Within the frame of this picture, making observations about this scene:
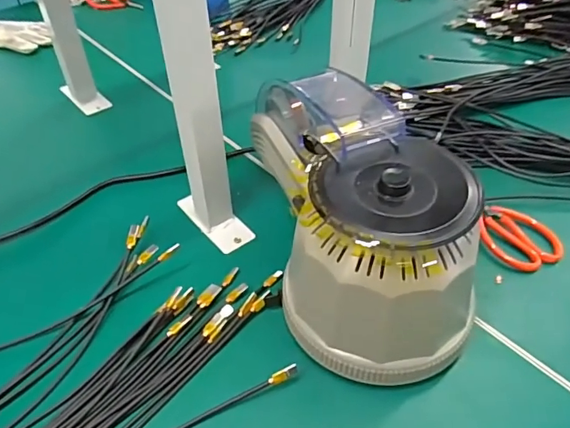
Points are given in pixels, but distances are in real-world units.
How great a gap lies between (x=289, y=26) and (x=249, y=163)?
39.5cm

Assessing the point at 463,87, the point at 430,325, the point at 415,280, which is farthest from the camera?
the point at 463,87

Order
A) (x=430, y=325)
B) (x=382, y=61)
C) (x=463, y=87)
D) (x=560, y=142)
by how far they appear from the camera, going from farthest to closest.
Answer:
(x=382, y=61), (x=463, y=87), (x=560, y=142), (x=430, y=325)

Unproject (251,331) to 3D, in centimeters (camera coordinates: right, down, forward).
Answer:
(-2.9, 10.1, 41.5)

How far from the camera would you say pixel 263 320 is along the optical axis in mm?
419

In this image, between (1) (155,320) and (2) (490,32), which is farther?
(2) (490,32)

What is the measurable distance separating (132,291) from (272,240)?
0.14 m

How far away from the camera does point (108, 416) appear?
0.37 meters

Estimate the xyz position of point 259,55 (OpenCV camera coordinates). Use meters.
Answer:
(-0.044, -0.269, 0.814)

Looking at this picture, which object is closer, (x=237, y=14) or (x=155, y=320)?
(x=155, y=320)

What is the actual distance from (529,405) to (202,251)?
1.034 ft

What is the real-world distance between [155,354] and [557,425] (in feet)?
1.04

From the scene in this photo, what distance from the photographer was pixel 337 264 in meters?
0.33

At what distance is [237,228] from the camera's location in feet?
1.66

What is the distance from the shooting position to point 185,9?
35.6 centimetres

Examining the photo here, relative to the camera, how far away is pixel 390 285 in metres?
0.32

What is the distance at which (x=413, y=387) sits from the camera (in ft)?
1.22

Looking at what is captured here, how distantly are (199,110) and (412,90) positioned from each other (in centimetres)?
35.9

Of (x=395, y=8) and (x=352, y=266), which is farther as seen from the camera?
(x=395, y=8)

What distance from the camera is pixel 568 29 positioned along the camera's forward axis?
0.79m

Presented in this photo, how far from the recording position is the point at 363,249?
32.0 centimetres

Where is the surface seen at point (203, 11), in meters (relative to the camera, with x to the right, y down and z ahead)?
(-0.061, -0.152, 0.360)

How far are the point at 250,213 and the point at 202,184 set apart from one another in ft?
0.28
